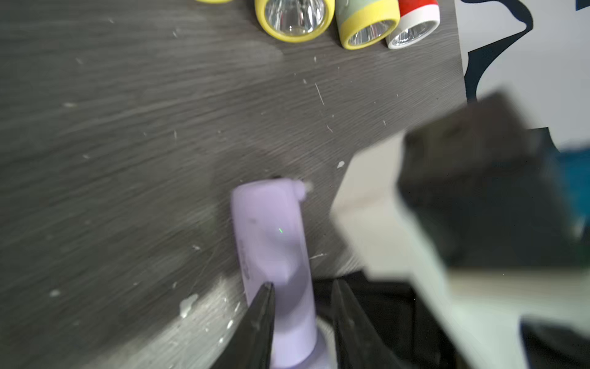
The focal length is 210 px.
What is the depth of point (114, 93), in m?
0.089
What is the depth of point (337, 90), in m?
0.176
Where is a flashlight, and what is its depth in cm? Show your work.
Location: (293, 21)
Opposite edges: (258, 21), (331, 21)
Apparent size = 331 - 258 = 73 px
True size ≈ 4.3 cm
Distance from the camera = focal length × true size / apparent size = 210 × 4.3 / 73 = 12.4 cm
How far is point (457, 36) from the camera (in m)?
0.374
